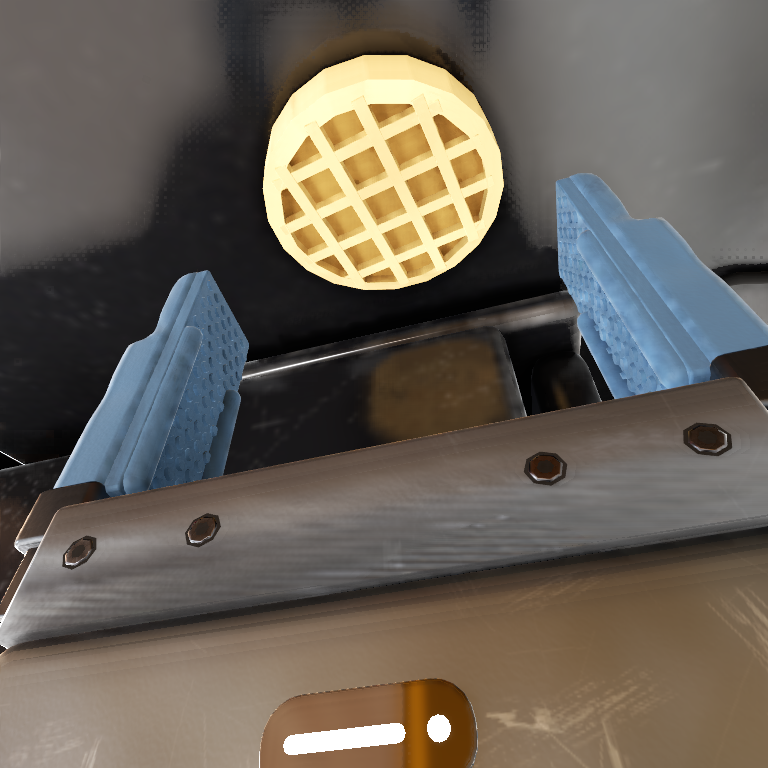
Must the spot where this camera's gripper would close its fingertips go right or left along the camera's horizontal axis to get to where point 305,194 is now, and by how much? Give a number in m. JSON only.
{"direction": "left", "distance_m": 0.027}

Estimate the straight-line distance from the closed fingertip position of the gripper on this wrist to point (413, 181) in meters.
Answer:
0.051

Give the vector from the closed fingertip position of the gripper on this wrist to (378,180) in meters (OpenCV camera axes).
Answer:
(-0.003, -0.036, 0.027)

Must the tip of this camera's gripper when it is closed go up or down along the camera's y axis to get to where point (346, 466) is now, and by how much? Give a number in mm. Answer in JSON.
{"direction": "down", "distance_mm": 43}

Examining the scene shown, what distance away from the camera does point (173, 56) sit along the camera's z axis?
0.160m

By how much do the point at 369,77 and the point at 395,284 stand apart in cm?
8.0

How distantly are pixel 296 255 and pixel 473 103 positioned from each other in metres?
0.081

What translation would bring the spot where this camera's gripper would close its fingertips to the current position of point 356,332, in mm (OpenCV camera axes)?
(-15, 6, 118)

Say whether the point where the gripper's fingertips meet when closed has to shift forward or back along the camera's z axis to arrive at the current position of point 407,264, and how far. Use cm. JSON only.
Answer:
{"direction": "forward", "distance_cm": 6.3}

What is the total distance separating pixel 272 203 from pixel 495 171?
0.077 metres

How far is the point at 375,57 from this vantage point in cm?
16.1

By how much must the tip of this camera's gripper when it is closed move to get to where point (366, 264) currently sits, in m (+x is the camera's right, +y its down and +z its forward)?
(-0.008, -0.015, 0.058)

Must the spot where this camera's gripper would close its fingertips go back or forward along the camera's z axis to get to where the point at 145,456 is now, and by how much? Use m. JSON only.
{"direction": "back", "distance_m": 0.052}

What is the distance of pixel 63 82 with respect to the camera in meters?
0.163

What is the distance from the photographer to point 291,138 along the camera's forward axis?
0.164 meters

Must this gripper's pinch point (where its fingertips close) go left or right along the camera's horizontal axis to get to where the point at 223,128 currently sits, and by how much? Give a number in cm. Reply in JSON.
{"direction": "left", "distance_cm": 5.5}

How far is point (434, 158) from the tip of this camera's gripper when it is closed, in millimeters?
49

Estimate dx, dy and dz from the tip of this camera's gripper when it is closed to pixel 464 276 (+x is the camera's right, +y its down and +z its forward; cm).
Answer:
(3.6, -1.7, 9.2)

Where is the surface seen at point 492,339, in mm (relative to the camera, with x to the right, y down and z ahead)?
(47, -19, 230)

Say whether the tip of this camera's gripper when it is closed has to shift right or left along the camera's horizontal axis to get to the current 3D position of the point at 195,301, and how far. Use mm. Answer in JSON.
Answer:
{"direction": "left", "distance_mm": 49}
